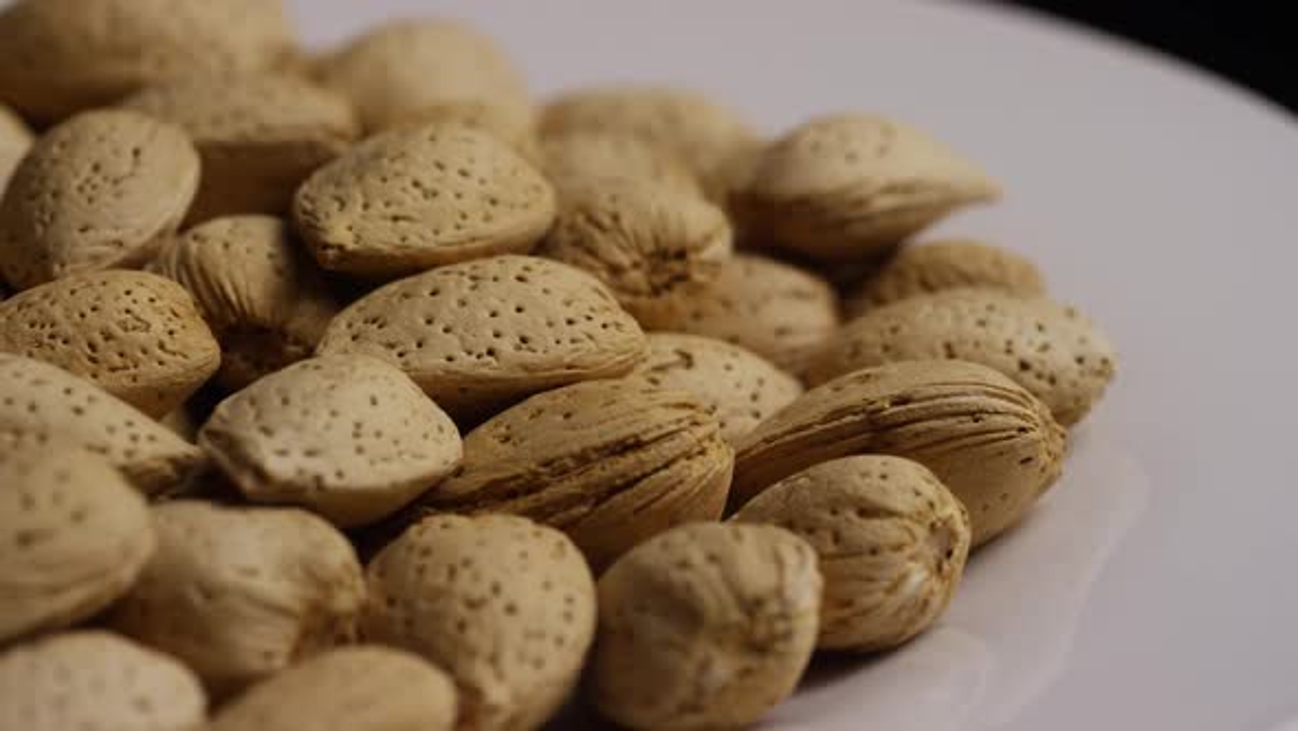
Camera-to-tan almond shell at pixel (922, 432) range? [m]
0.286 m
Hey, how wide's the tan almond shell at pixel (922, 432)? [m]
0.017 m
